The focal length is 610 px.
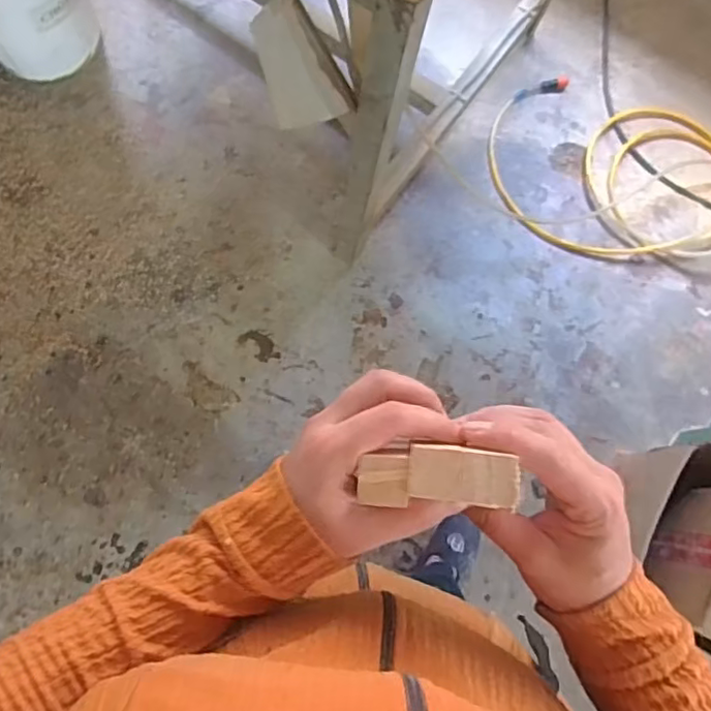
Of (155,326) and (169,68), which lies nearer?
(155,326)

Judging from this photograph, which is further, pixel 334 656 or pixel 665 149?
pixel 665 149

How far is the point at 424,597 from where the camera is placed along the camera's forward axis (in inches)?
17.92

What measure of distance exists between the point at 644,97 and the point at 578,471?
1574mm

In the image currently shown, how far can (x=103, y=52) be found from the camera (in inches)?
59.18

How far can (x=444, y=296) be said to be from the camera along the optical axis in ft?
4.70

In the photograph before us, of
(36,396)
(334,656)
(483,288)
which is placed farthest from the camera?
(483,288)

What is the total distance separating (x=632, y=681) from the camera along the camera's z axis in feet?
1.07

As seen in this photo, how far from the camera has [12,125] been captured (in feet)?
4.75

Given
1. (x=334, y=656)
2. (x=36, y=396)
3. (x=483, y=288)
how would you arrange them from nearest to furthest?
(x=334, y=656) < (x=36, y=396) < (x=483, y=288)

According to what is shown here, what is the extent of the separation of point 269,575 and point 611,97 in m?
1.61

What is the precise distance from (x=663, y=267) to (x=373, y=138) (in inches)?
35.65

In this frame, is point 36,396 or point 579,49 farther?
point 579,49

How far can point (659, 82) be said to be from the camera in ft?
5.23

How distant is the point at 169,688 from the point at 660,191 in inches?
62.65

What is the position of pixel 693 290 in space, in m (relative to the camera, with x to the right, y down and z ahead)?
(0.775, -0.154, 1.472)

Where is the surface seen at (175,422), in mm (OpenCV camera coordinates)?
(-394, 141, 1308)

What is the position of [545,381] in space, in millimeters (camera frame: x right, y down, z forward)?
(416, 54, 1403)

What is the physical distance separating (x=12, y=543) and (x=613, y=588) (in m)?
1.24

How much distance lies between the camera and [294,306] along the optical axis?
1.39 meters

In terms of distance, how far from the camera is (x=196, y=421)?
1.30 meters

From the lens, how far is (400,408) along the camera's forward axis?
31.1 centimetres

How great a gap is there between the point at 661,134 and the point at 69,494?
1.60 meters
